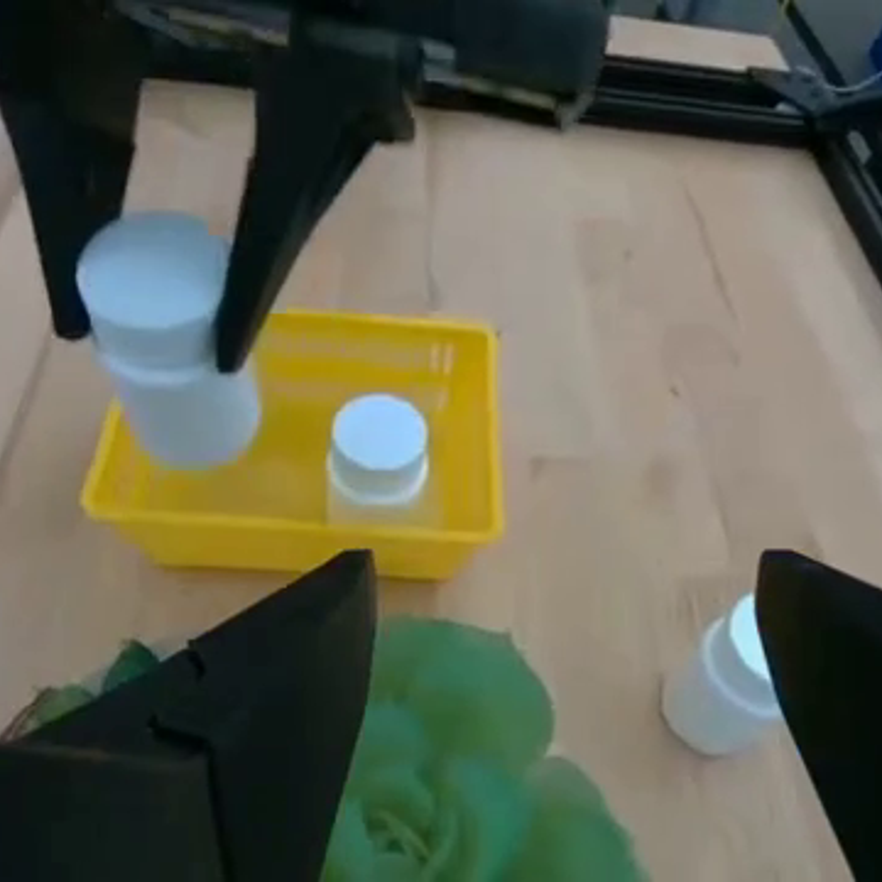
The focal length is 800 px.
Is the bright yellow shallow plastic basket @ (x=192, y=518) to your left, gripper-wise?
Yes

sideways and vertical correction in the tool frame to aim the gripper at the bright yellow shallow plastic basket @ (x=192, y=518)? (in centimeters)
Left 11.7 cm, down 6.9 cm

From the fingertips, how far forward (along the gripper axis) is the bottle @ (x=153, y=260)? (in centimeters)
Roughly 10.0 cm

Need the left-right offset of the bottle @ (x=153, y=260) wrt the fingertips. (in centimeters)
Left 9.2 cm

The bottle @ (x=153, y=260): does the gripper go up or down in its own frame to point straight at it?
Up

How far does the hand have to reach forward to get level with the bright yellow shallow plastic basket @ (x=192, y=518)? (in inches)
Roughly 6.4 in

